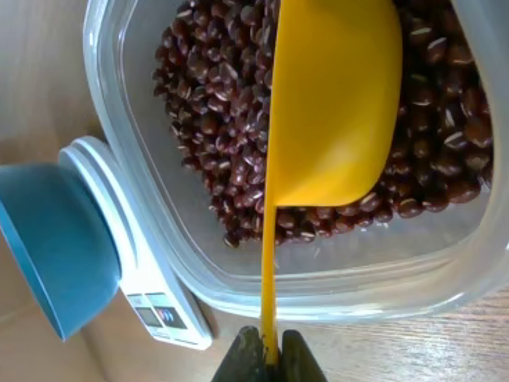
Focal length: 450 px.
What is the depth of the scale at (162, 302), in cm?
41.9
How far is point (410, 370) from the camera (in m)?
0.212
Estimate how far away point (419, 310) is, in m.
0.089
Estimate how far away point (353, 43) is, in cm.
10.3
